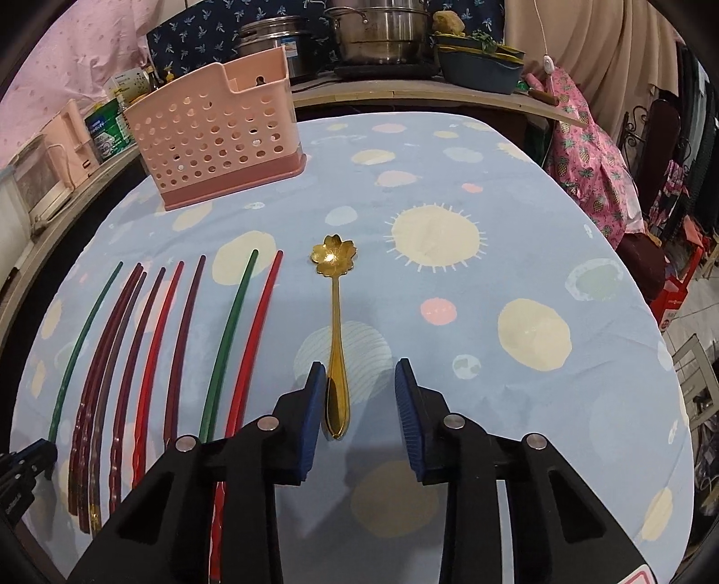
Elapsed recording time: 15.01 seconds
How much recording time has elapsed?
The elapsed recording time is 15.01 seconds.
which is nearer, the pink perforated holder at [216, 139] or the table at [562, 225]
the table
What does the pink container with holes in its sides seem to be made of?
It seems to be made of plastic.
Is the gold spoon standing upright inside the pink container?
No
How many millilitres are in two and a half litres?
2,500 millilitres
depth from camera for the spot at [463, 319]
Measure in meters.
approximately 0.141 m
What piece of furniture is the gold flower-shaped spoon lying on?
Table
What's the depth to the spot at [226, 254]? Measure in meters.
approximately 0.195 m
